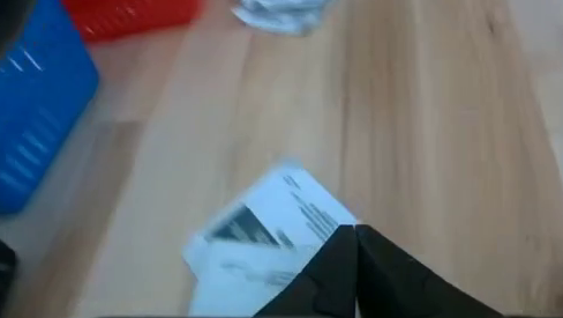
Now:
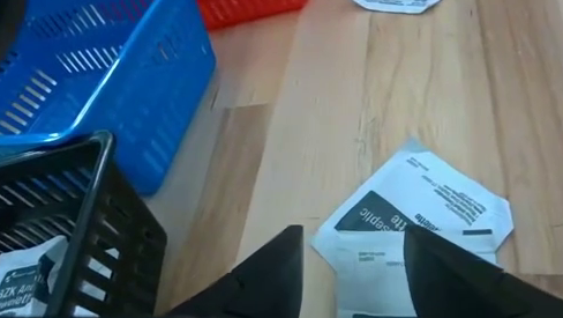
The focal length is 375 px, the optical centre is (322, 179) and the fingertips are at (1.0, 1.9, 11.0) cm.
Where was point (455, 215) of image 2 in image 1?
[312, 233]
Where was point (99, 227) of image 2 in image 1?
out of view
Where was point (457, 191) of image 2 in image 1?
[321, 210]
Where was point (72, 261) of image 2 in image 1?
out of view
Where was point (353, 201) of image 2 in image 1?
[225, 214]
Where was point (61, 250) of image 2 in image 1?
out of view
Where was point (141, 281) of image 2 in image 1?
out of view
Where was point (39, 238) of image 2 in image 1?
out of view
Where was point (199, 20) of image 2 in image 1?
[75, 34]
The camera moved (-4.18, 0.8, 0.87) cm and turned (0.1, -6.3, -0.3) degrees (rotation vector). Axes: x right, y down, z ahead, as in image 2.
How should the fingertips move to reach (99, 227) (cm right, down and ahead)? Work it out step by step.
Same point in image 1: out of view, so can't triangulate
Depth by eye ≈ 11.7 cm
Right of the camera = (x − centre x) × depth ÷ focal length = (99 − 322) × 11.7 ÷ 375 = -7.0 cm
Down from the camera = (y − centre y) × depth ÷ focal length = (227 − 179) × 11.7 ÷ 375 = 1.5 cm
From the fingertips = (right, down, depth) − fingertips = (-7.0, 1.5, 11.7) − (1.0, 1.9, 11.0) = (-8.0, -0.4, 0.7) cm
Between the fingers? no
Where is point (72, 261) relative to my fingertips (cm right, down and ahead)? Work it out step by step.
Same point in image 1: out of view, so can't triangulate
Depth by eye ≈ 10.5 cm
Right of the camera = (x − centre x) × depth ÷ focal length = (72 − 322) × 10.5 ÷ 375 = -7.0 cm
Down from the camera = (y − centre y) × depth ÷ focal length = (261 − 179) × 10.5 ÷ 375 = 2.3 cm
From the fingertips = (right, down, depth) − fingertips = (-7.0, 2.3, 10.5) − (1.0, 1.9, 11.0) = (-8.0, 0.4, -0.5) cm
Between the fingers? no
